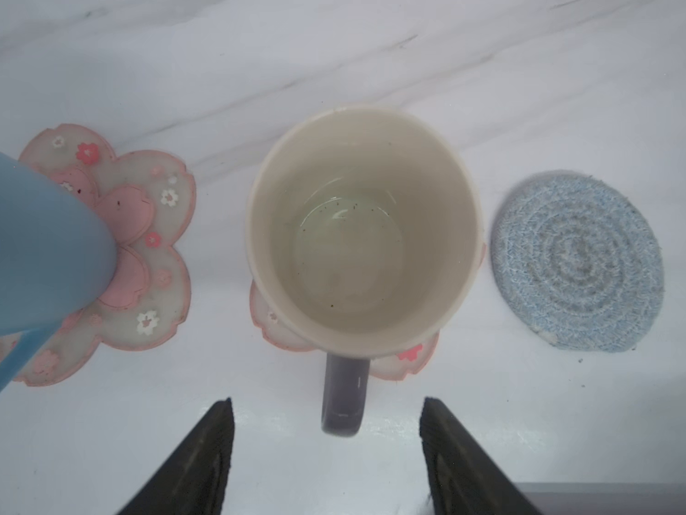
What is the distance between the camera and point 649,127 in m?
0.223

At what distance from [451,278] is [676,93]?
25.1 cm

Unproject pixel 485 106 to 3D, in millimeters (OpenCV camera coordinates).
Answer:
(99, -100, 218)

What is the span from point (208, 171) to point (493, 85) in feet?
0.680

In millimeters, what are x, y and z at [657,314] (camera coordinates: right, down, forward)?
(194, 33, 203)

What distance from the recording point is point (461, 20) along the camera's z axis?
0.740 ft

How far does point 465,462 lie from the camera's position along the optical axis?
71 mm

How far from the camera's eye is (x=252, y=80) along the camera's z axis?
0.211m

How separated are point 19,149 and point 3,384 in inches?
5.85

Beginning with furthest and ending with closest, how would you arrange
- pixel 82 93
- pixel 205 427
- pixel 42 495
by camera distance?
pixel 82 93 > pixel 42 495 > pixel 205 427

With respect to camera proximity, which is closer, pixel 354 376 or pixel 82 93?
pixel 354 376

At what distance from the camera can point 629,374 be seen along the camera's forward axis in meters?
0.202

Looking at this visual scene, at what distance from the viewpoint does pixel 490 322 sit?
0.658ft

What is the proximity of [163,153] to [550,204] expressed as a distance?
25.8cm

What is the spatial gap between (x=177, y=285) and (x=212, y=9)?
0.620ft

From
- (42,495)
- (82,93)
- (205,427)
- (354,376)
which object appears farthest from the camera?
(82,93)

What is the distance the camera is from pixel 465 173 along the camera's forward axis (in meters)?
0.116

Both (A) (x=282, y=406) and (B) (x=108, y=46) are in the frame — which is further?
(B) (x=108, y=46)

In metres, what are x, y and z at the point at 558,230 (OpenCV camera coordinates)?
(0.138, -0.017, 0.205)

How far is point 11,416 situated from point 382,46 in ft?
1.065

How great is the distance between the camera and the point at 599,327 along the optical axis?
0.200 m

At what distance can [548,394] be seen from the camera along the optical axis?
7.78 inches
